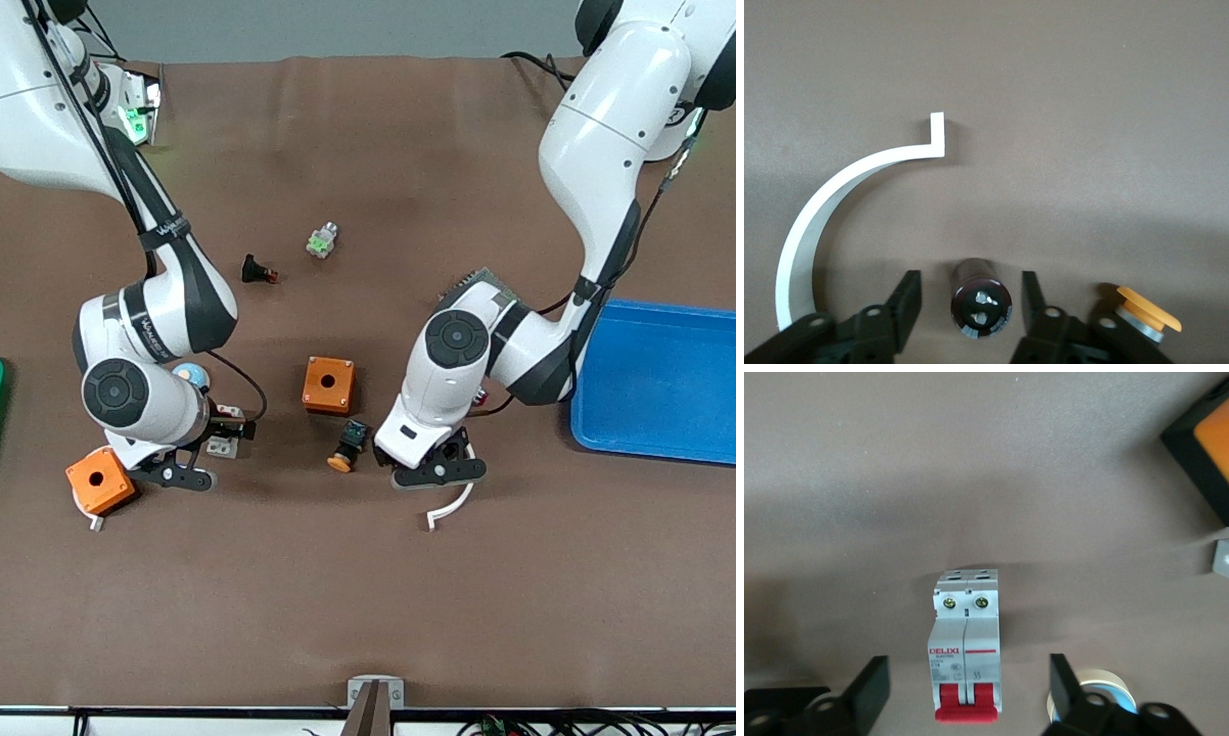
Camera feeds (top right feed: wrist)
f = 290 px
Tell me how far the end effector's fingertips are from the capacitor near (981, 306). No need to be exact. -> 0.03 m
